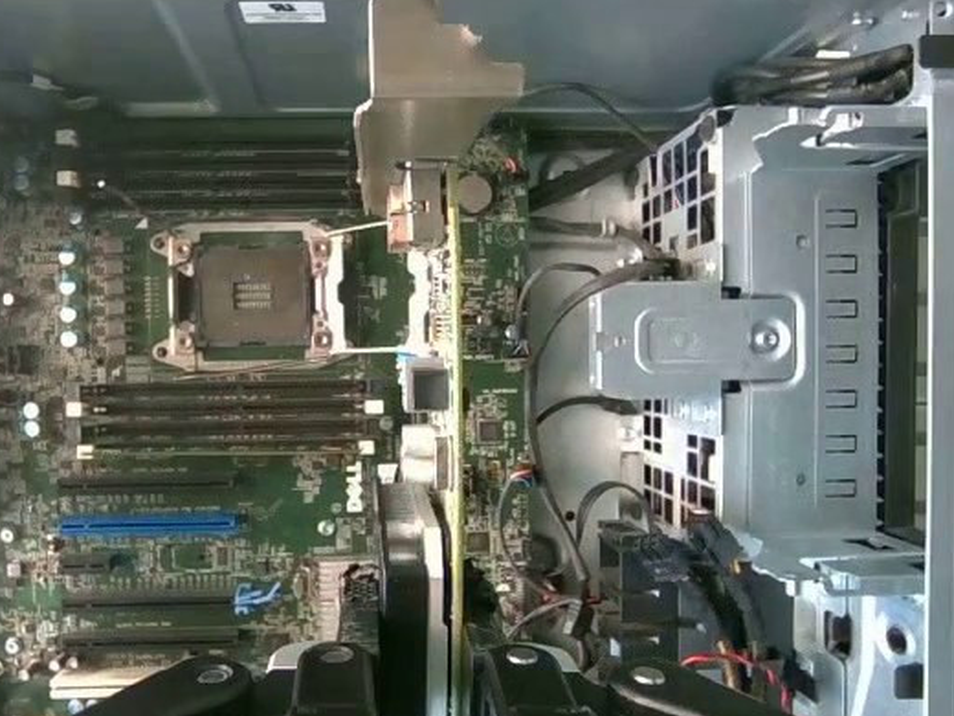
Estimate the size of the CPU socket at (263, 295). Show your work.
Physical size ≈ 8.6 cm
Endpoints: (170, 297), (337, 294)
Size in the image = √((337 - 170)² + (297 - 294)²) = 167 px
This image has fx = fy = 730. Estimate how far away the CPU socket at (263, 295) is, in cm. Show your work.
Depth = focal length × physical size / size in the image = 730 × 8.6 / 167 = 37.6 cm
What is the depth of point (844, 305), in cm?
30.2
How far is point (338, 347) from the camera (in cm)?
36.2
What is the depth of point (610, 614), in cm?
32.6
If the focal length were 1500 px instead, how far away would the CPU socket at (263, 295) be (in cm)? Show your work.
Depth = focal length × physical size / size in the image = 1500 × 8.6 / 167 = 77.2 cm
